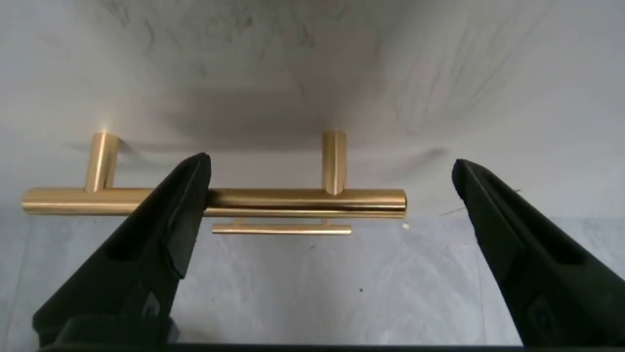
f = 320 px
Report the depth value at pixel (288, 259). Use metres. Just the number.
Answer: 0.509
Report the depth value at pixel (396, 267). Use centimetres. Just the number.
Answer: 49.6
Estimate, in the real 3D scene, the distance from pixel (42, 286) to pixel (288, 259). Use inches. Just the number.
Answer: 16.4
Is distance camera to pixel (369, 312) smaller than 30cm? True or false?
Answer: false
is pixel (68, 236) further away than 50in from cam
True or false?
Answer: false
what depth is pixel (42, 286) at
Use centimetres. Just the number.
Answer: 53.1
